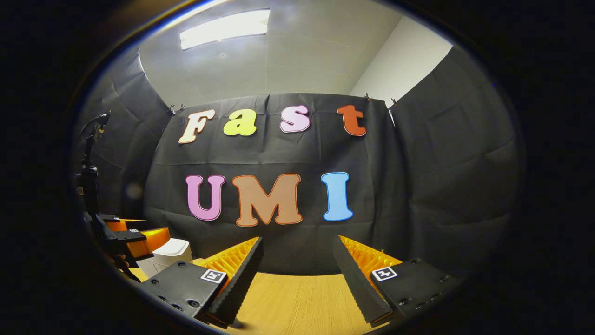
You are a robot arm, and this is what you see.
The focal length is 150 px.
(1) Tell me how far into the scene the point at (248, 92) sits, measured from the camera. Use cm. Just the number.
Solution: 216.5
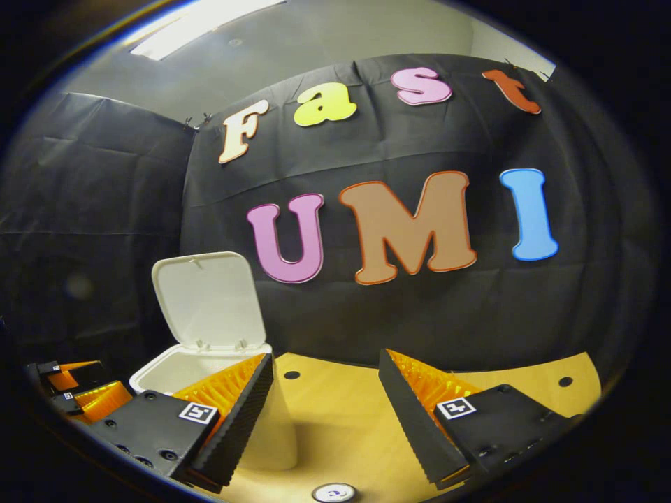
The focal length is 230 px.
(2) Tell me how far into the scene the point at (430, 268) sits, measured from the camera. Use cm. Just the number.
Solution: 59.2
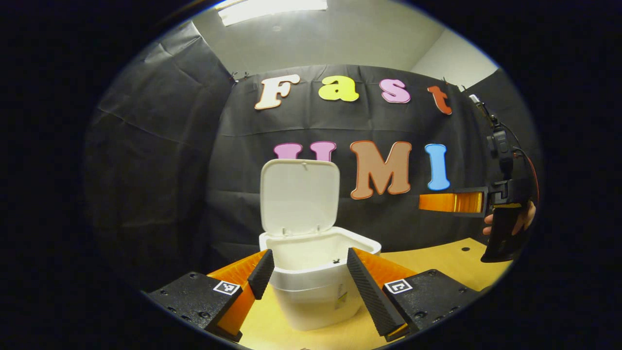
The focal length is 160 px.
(3) Tell me how far into the scene the point at (383, 75) sits, measured from the camera. Use cm. Just the number.
Solution: 67.5
